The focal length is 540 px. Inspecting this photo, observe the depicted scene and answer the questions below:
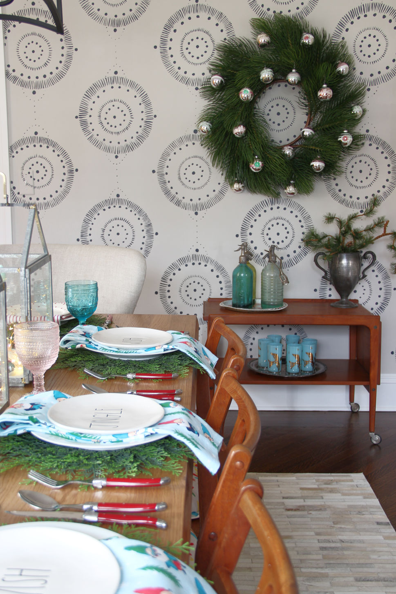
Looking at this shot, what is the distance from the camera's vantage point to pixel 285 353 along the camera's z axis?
9.60 feet

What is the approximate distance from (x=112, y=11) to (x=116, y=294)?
1.61m

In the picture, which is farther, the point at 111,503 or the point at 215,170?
the point at 215,170

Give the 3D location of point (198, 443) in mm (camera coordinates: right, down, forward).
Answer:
(1, 228, 835)

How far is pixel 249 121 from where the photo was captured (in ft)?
8.95

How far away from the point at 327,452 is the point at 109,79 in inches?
85.5

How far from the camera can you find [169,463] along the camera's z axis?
79 centimetres

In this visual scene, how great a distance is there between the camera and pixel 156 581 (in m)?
0.52

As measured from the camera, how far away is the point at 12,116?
2.86m

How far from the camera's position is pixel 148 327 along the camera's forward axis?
1.66 m

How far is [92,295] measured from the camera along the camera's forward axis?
1.45 meters

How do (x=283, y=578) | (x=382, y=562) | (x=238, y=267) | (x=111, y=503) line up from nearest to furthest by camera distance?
1. (x=283, y=578)
2. (x=111, y=503)
3. (x=382, y=562)
4. (x=238, y=267)

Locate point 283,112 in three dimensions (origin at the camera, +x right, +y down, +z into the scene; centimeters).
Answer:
(45, -97, 283)

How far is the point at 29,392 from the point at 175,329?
2.02 ft

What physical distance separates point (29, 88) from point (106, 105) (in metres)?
0.41

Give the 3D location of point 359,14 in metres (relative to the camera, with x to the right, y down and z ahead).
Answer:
(0.83, -1.45, 2.80)

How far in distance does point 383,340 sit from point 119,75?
2.03 metres

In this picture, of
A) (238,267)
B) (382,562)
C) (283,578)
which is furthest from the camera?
(238,267)

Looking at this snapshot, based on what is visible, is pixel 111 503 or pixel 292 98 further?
pixel 292 98

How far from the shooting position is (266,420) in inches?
115

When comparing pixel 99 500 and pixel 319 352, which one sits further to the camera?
pixel 319 352

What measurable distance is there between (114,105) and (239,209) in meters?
0.86

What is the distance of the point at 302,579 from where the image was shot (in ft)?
5.44
